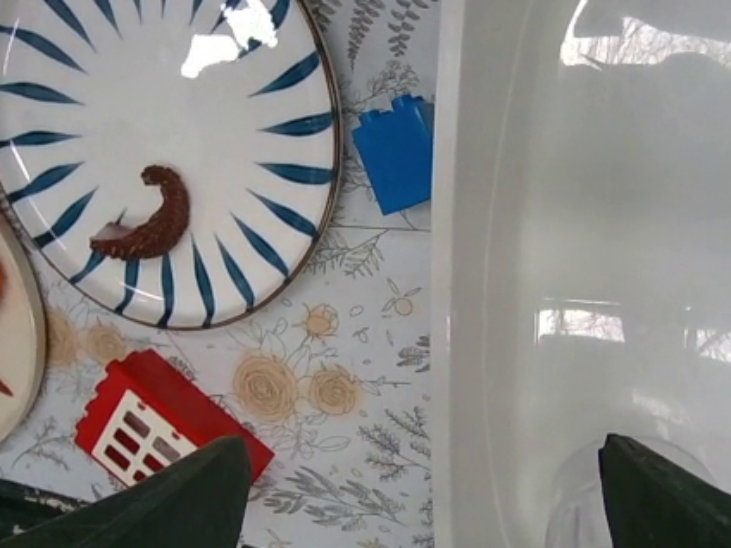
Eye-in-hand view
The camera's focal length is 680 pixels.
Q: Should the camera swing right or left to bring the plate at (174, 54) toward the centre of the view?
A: left
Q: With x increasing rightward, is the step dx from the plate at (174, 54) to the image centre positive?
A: yes
